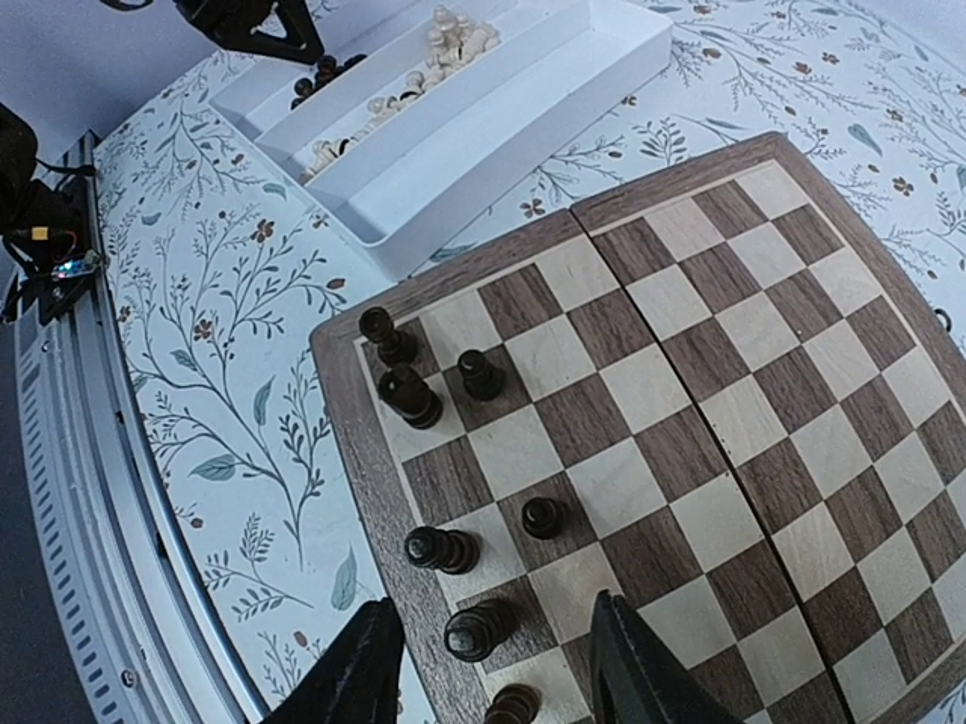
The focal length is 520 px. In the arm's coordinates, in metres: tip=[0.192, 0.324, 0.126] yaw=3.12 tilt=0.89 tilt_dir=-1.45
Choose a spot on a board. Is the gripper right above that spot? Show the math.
Board: pixel (735, 395)
Spot straight below the gripper: (536, 604)
Gap right in the image ≈ 0.085 m
Gap up in the image ≈ 0.075 m
Image right, in the arm's axes = (cos(yaw), sin(yaw)) = (cos(3.12), sin(3.12)) = (-1.000, 0.022)
Image up, in the arm's axes = (-sin(yaw), cos(yaw)) = (-0.022, -1.000)
Move = gap right × image right + gap up × image up = 0.085 × (-1.000, 0.022) + 0.075 × (-0.022, -1.000) = (-0.087, -0.073) m
Goal = tip + move = (0.192, 0.324) + (-0.087, -0.073) = (0.105, 0.251) m
Distance to move = √((-0.087)² + (-0.073)²) = 0.114 m
Lined up (within 0.02 m)? 0.114 ≥ 0.02, so no
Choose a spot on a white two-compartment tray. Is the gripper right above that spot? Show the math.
White two-compartment tray: pixel (427, 172)
Spot straight below the gripper: (536, 604)
Gap right in the image ≈ -0.054 m
Gap up in the image ≈ 0.243 m
Image right, in the arm's axes = (cos(yaw), sin(yaw)) = (cos(3.12), sin(3.12)) = (-1.000, 0.022)
Image up, in the arm's axes = (-sin(yaw), cos(yaw)) = (-0.022, -1.000)
Move = gap right × image right + gap up × image up = -0.054 × (-1.000, 0.022) + 0.243 × (-0.022, -1.000) = (0.049, -0.244) m
Goal = tip + move = (0.192, 0.324) + (0.049, -0.244) = (0.241, 0.080) m
Distance to move = √(0.049² + (-0.244)²) = 0.249 m
Lined up (within 0.02 m)? 0.249 ≥ 0.02, so no
